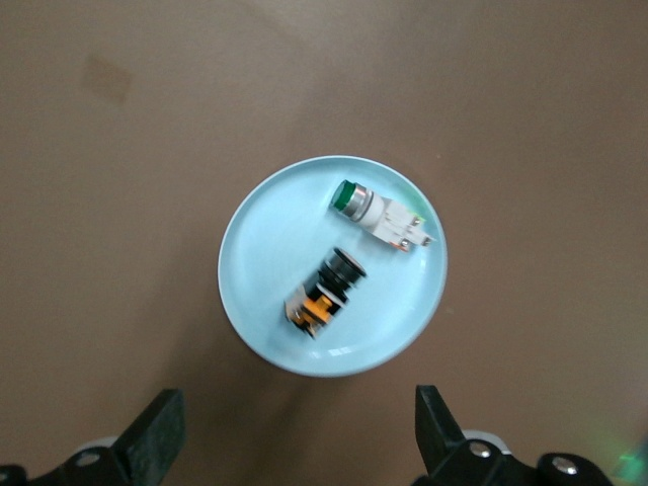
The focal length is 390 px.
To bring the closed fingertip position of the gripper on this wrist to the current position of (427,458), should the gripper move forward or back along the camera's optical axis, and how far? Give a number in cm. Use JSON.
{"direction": "back", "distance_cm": 3.3}

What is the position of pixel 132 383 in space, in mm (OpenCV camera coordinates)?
(-165, 115, 330)

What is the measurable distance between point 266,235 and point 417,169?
0.134 m

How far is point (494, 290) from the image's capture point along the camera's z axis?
36.1 centimetres

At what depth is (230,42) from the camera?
0.276m

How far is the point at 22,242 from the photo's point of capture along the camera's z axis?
0.288 m

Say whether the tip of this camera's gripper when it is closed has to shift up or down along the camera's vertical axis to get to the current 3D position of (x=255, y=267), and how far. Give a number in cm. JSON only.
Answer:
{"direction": "up", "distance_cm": 4.6}

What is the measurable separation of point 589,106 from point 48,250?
1.480ft

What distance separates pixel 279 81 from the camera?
0.288 metres

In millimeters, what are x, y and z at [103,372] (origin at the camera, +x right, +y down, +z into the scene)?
(-186, 104, 324)

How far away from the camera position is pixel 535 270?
36.3 centimetres

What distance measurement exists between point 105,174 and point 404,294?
0.255m

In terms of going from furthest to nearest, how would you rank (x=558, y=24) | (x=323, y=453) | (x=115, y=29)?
(x=323, y=453) → (x=558, y=24) → (x=115, y=29)

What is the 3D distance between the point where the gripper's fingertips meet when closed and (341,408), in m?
0.225

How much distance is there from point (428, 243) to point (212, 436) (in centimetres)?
26.0

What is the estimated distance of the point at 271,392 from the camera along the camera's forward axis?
353 mm

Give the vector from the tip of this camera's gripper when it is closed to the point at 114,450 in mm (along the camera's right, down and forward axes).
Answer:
(-50, -4, -53)

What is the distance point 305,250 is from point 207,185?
0.301 ft

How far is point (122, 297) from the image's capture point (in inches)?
12.22

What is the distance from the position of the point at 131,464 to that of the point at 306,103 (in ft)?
0.832

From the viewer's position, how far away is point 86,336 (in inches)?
12.36

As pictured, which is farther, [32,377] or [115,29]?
[32,377]

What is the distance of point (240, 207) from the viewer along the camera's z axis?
0.289 meters

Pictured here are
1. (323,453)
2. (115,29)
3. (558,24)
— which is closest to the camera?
(115,29)

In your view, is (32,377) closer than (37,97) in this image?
No

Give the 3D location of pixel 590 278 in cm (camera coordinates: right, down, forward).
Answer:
(25.4, 3.0, 37.5)

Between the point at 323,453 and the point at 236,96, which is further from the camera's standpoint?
the point at 323,453
